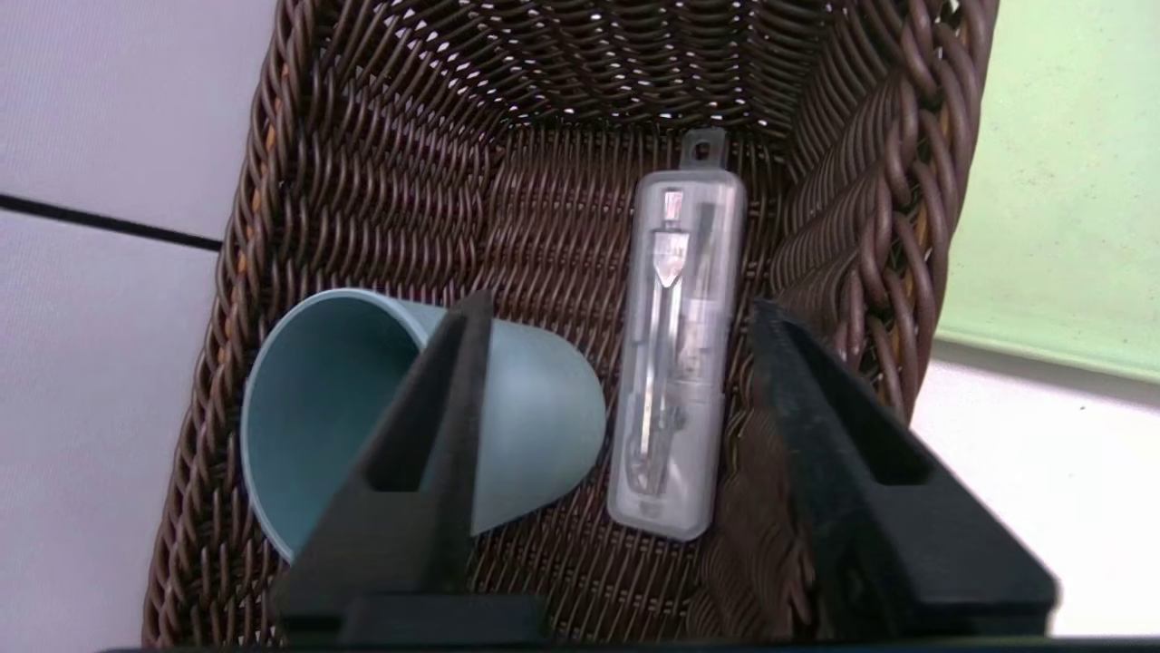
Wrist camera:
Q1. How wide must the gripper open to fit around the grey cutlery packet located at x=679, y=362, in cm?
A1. 3.9 cm.

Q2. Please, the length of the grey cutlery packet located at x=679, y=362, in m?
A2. 0.154 m.

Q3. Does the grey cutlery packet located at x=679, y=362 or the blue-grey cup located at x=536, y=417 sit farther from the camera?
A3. The grey cutlery packet.

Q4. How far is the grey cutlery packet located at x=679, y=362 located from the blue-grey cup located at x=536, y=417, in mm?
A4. 66 mm.

